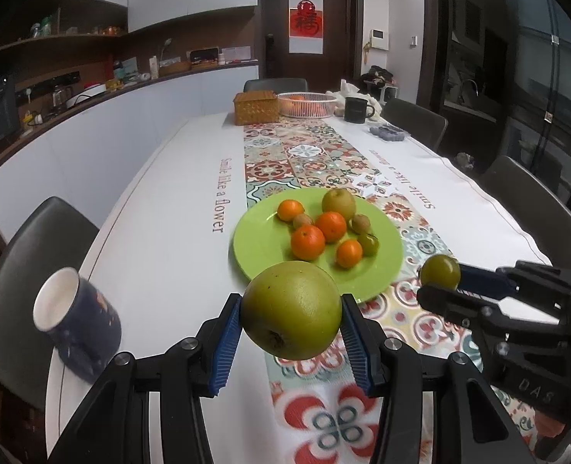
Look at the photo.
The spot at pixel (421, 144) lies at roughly 26.3 inches from the camera.
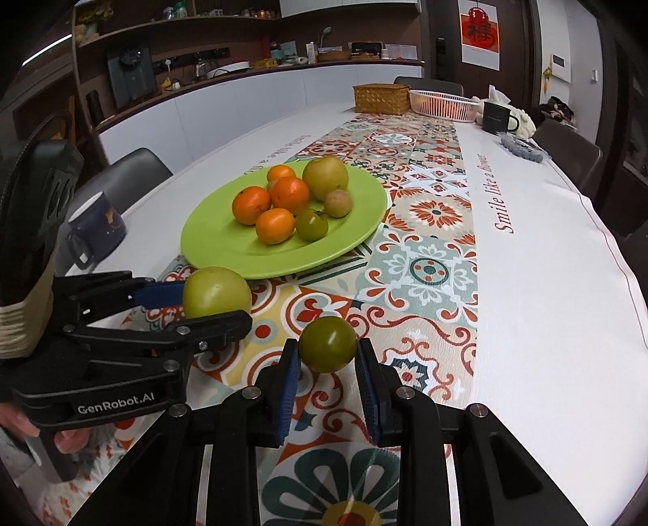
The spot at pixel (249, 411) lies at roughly 2.7 inches from the camera.
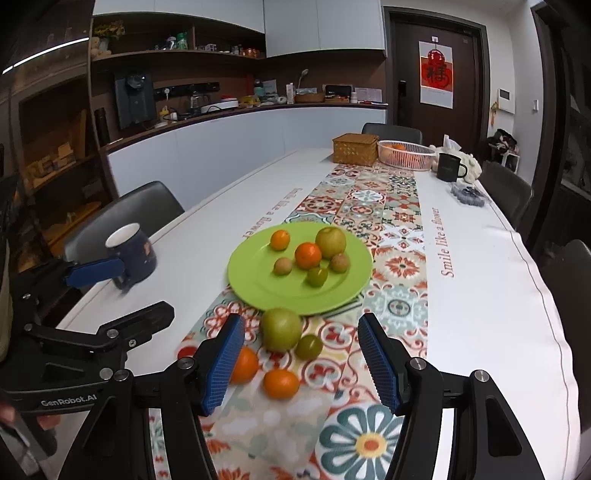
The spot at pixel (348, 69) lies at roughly 65.7 inches from the camera.
